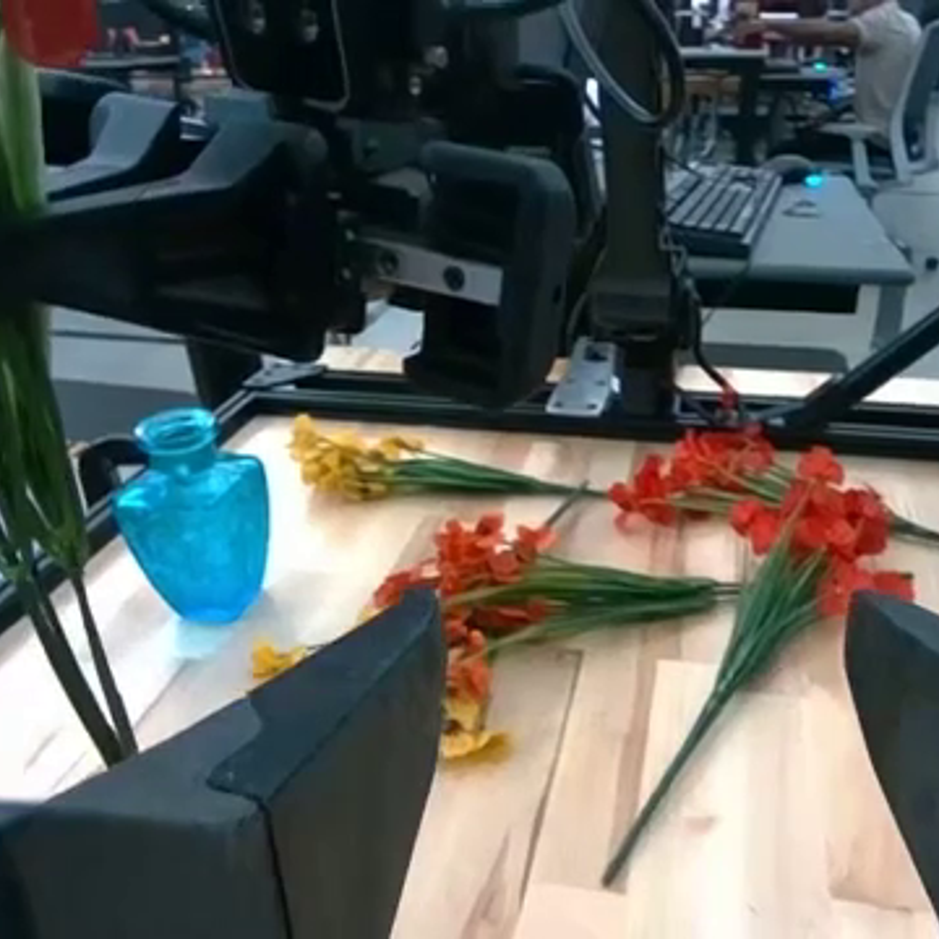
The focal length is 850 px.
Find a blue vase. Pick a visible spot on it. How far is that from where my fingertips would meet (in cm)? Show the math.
Where the fingertips would meet: at (651, 625), depth ~ 11.0 cm
Blue vase: at (194, 522), depth ~ 49.1 cm
Forward = object depth - fingertip depth = 49.1 - 11.0 = 38.1 cm
Right of the fingertips ~ -23.1 cm
Down from the fingertips ~ 0.8 cm
Straight-line distance = sqrt(forward**2 + right**2 + down**2) = sqrt(38.1**2 + (-23.1)**2 + 0.8**2) = 44.6 cm
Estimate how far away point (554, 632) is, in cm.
50.8
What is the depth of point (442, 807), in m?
0.408
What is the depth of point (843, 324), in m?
1.054
